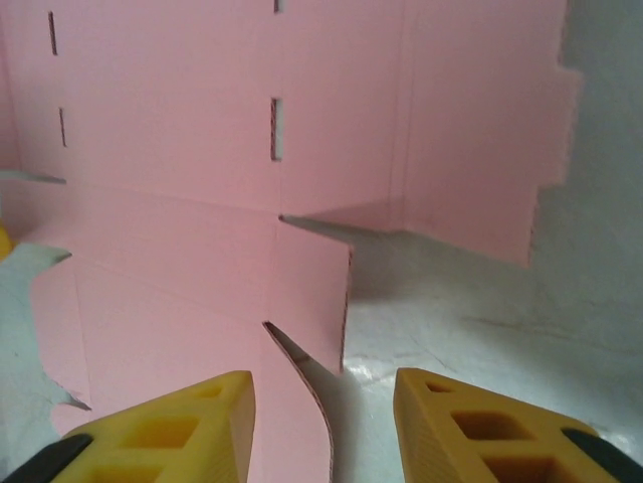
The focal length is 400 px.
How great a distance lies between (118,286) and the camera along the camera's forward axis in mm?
203

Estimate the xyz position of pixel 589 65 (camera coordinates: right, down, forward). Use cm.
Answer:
(5.8, -3.7, 8.3)

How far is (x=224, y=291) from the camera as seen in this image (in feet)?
0.510

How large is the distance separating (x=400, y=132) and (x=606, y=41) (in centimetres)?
4.7

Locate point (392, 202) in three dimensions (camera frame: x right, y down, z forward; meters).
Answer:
(0.021, -0.011, 0.112)

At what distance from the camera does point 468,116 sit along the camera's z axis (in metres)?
0.097

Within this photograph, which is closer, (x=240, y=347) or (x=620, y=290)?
(x=620, y=290)

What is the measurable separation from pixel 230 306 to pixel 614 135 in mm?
130

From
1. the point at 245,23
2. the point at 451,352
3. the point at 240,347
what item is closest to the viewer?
the point at 451,352

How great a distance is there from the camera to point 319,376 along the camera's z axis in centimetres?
13.8

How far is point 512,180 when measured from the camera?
0.094 metres

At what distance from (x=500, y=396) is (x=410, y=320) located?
43 mm

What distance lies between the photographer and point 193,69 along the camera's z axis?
0.483 ft

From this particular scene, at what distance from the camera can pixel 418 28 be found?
100mm

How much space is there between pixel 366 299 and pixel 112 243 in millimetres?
143

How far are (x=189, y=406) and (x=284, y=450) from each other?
0.096 meters

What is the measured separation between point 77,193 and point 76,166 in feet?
0.047

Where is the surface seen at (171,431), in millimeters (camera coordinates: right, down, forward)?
(-27, 35, 72)

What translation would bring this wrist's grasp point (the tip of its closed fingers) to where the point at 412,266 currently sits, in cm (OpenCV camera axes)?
(2.6, -2.8, 1.9)

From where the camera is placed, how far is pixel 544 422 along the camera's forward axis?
0.065 m

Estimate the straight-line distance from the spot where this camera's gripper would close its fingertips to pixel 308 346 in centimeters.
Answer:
3.8

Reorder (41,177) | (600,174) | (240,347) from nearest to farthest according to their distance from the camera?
1. (600,174)
2. (240,347)
3. (41,177)

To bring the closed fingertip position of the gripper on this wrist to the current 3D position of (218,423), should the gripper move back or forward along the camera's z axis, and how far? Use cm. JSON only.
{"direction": "back", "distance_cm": 2.6}

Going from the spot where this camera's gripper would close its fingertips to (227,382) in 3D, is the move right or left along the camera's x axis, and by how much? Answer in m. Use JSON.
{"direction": "left", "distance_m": 0.020}

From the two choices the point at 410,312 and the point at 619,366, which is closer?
the point at 619,366

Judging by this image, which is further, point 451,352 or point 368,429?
point 368,429

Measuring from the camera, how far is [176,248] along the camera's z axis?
0.559 feet
